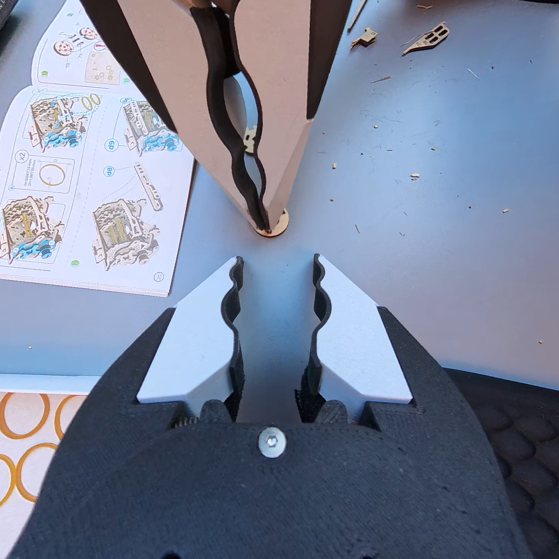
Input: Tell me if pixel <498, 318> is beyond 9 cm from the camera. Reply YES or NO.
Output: YES
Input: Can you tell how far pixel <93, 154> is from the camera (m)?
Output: It's 0.170 m away.
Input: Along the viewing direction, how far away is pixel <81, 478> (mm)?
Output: Depth: 48 mm.
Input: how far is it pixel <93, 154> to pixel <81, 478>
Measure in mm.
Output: My estimate is 203 mm.
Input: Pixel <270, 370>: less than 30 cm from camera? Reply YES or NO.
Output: YES
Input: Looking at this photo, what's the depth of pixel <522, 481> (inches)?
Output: Around 4.5 in.
